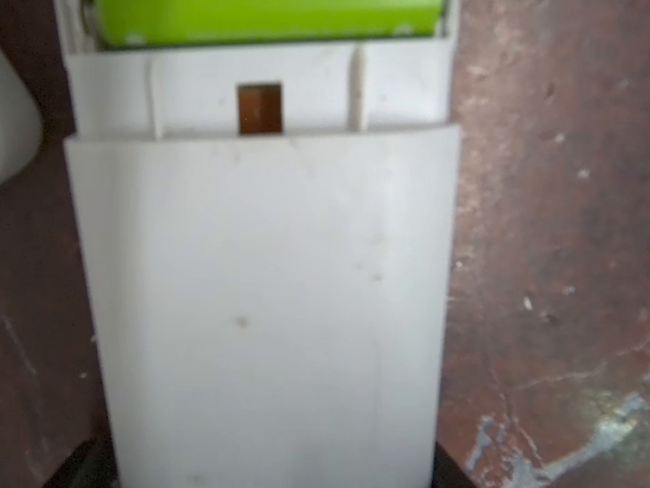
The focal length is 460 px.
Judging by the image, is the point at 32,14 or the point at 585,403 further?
the point at 585,403

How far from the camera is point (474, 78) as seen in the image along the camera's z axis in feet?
0.248

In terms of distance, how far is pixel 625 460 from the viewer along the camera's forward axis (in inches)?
4.33

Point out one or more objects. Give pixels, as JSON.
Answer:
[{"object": "white remote control", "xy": [266, 293]}]

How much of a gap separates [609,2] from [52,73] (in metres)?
0.086

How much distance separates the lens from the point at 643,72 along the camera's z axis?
0.079 meters

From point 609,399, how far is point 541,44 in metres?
0.068

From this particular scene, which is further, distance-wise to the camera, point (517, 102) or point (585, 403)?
point (585, 403)

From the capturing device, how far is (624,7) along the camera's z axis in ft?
0.245

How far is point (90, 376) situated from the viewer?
8.7 cm

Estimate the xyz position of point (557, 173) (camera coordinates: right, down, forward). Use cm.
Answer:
(3.8, -1.2, 8.3)

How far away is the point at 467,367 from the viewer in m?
0.096

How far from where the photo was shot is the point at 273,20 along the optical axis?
0.178 feet

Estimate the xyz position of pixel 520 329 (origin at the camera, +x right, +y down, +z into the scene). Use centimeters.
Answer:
(3.6, 1.4, 9.5)

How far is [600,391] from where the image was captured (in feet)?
0.336

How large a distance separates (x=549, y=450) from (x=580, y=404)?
0.038 ft

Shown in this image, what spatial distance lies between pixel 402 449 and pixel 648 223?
5.6 cm
